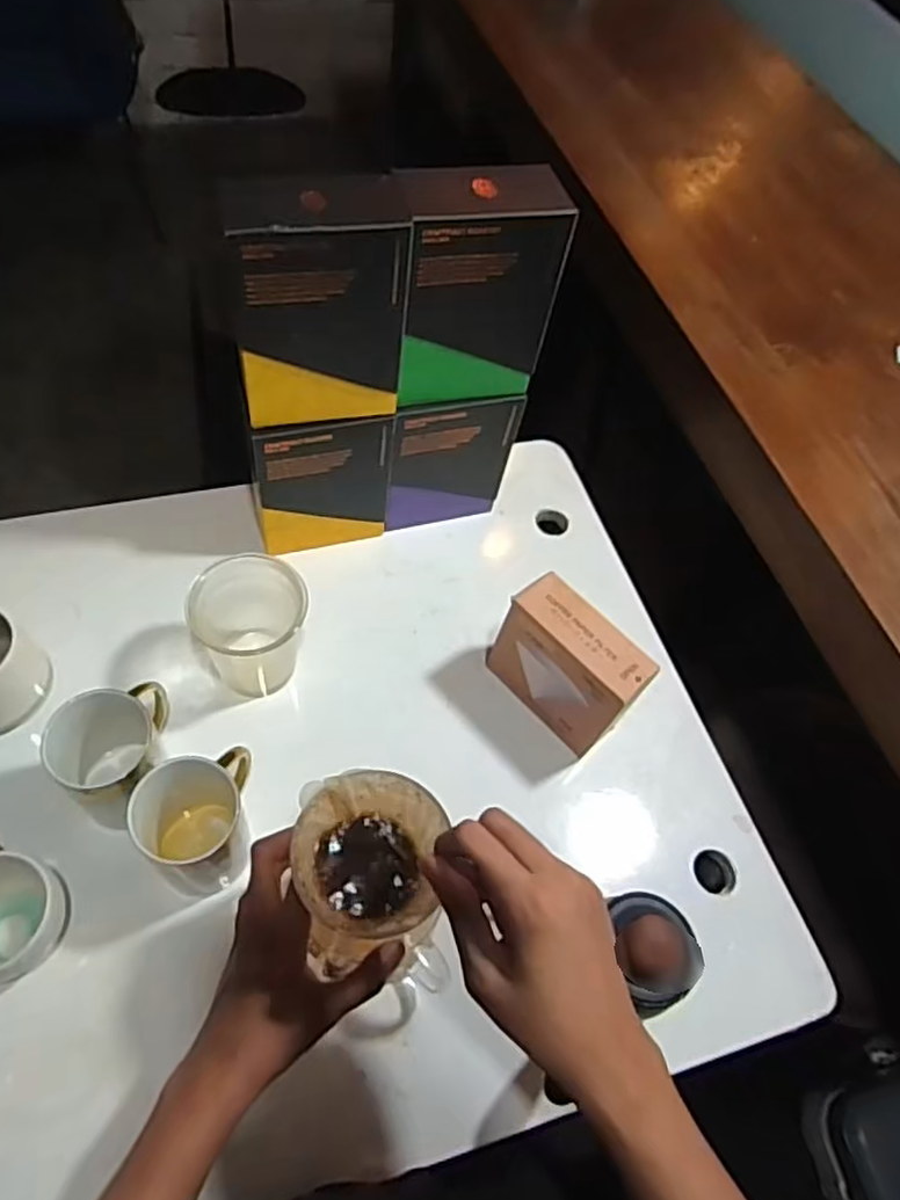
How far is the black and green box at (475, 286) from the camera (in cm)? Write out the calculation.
Endpoints: (487, 166), (486, 400)
Real span ~ 18.0 cm
Apparent span = sqrt((487 - 486)**2 + (400 - 166)**2) = 234 px
Focal length ~ 750 px
Depth = focal length * real span / apparent span = 750 * 18.0 / 234 = 57.7 cm
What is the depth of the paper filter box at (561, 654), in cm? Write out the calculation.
Endpoints: (511, 599), (628, 707)
Real span ~ 13.3 cm
Apparent span = sqrt((628 - 511)**2 + (707 - 599)**2) = 159 px
Depth = focal length * real span / apparent span = 750 * 13.3 / 159 = 62.7 cm
